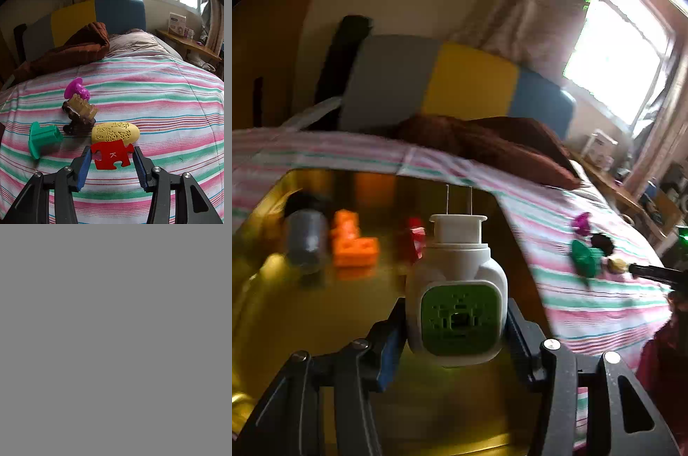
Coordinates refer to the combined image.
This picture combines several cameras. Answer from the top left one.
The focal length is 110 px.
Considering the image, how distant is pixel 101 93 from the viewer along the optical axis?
23.7 cm

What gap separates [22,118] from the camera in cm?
21.3

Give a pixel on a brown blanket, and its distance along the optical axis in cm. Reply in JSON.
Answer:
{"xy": [78, 50], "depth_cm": 28.3}

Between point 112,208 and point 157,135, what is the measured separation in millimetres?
138

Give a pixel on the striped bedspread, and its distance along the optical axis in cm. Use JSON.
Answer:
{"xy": [147, 103], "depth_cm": 20.9}

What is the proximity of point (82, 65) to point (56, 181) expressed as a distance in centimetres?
34.3

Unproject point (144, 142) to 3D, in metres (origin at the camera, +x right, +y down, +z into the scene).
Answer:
(0.053, 0.049, 0.163)

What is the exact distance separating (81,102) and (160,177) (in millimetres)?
142

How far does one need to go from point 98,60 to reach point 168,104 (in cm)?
26.1

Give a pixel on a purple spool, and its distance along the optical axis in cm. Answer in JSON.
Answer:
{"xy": [77, 89], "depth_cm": 20.5}

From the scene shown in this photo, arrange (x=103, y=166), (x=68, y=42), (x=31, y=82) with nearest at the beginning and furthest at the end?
(x=103, y=166) < (x=31, y=82) < (x=68, y=42)

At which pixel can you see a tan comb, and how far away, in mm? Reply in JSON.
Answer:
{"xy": [80, 117], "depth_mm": 148}

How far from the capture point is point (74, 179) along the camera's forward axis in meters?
0.066

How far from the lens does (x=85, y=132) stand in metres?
0.182

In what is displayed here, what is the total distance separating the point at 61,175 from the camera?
64 millimetres

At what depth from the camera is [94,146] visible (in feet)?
0.368

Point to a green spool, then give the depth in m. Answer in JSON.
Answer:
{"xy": [43, 138], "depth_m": 0.149}

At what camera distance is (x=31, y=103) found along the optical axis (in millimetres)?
244

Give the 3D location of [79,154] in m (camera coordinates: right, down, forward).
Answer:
(-0.053, 0.068, 0.158)

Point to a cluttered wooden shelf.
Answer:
[190,43]

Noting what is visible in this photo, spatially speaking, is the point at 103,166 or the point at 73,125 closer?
the point at 103,166

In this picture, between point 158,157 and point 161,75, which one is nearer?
point 158,157

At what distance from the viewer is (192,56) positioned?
575 millimetres
